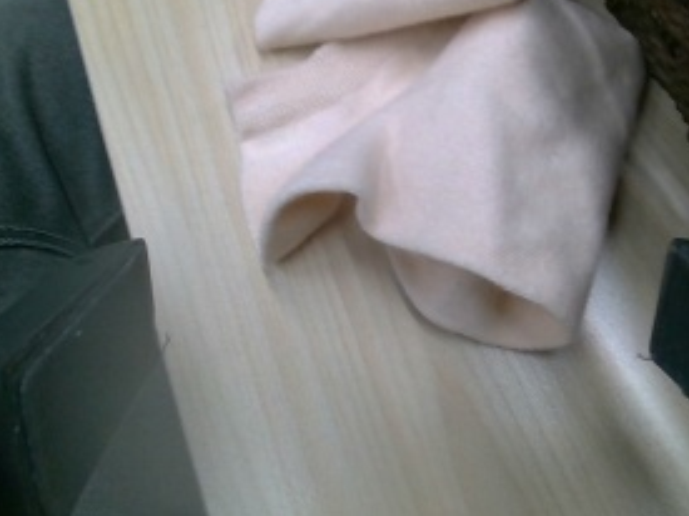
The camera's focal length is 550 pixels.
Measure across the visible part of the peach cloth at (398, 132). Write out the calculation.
Real size ≈ 11.4 cm
Opposite edges: (234, 90), (612, 188)
Size in the image = √((612 - 234)² + (188 - 90)²) = 390 px
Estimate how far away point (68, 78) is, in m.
0.303
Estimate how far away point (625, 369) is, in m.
0.127
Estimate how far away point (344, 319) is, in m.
0.145
